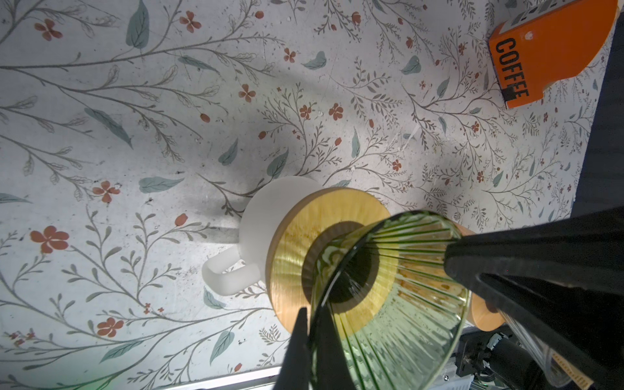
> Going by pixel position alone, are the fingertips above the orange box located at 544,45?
no
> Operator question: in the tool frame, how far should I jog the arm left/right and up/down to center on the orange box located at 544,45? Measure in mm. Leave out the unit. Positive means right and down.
[302, -123]
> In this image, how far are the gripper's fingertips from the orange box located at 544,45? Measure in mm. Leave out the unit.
421
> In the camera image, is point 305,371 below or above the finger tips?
below
